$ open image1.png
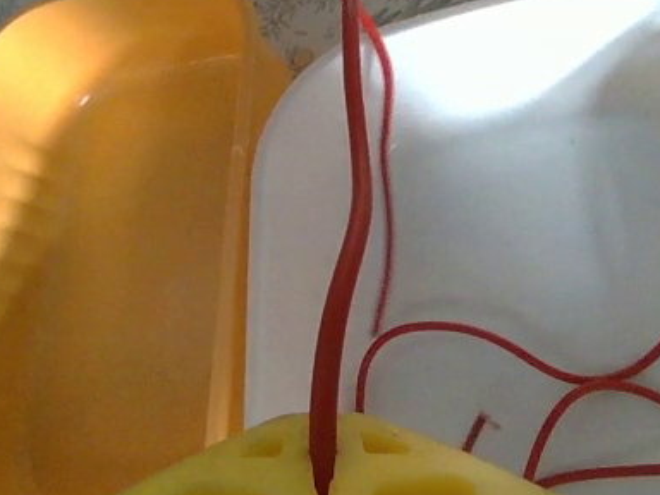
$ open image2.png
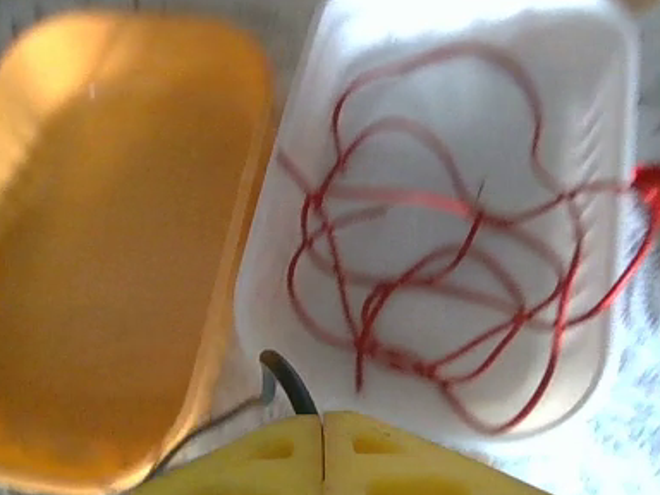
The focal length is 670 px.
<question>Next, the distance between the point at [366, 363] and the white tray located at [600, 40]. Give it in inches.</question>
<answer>8.1</answer>
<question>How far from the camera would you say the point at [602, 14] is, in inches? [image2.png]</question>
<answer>13.2</answer>
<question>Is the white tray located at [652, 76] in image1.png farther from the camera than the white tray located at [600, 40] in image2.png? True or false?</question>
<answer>False.</answer>
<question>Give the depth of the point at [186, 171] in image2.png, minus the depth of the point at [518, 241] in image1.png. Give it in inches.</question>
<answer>5.7</answer>
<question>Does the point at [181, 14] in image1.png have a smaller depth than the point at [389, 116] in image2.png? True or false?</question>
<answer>True.</answer>
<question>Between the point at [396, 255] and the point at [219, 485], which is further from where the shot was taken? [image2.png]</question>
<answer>point at [396, 255]</answer>
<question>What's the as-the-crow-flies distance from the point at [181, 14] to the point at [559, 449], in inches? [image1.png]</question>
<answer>9.2</answer>
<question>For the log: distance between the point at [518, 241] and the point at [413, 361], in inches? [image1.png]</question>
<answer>2.3</answer>
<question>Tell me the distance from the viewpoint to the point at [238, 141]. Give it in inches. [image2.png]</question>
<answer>15.6</answer>
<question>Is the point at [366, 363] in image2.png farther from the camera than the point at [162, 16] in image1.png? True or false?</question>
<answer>True.</answer>
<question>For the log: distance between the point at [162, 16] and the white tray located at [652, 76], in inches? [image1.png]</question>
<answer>8.1</answer>
